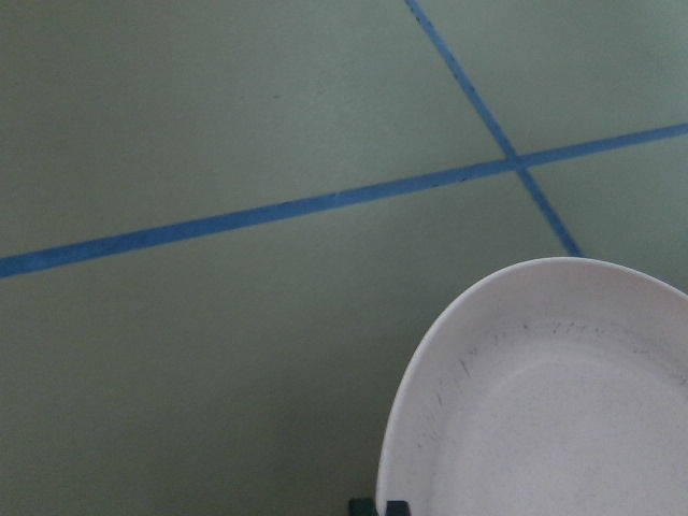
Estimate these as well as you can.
is pixel (621, 175) nearer to camera compared to pixel (470, 231)
Reply YES or NO.
Answer: NO
Is pixel (439, 340) at less than 30 cm from the camera? Reply YES or NO.
Answer: YES
What's the distance from my viewpoint to pixel (423, 426)?
Answer: 19.7 cm
Depth comparison between pixel (397, 282) and pixel (569, 171): which is farther?
Answer: Pixel (569, 171)
need distance pixel (424, 398) to pixel (397, 282)
Answer: 7.9 cm
Tell me the distance from the camera to pixel (424, 398).
Answer: 19.9 cm
Measure how far pixel (569, 171) and pixel (423, 426) are from each other.
Answer: 23.0 cm
